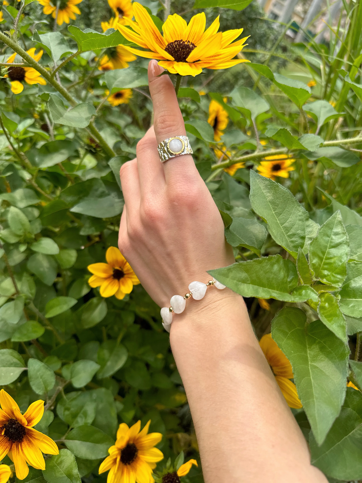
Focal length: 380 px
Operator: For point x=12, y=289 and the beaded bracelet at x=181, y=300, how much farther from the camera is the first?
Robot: 4.6 centimeters
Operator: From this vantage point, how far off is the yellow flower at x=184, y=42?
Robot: 26.3 centimeters
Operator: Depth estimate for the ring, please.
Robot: 27.7 centimeters
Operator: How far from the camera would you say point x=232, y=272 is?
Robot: 20.9 centimeters
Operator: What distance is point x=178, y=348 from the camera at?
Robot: 27.2 centimeters
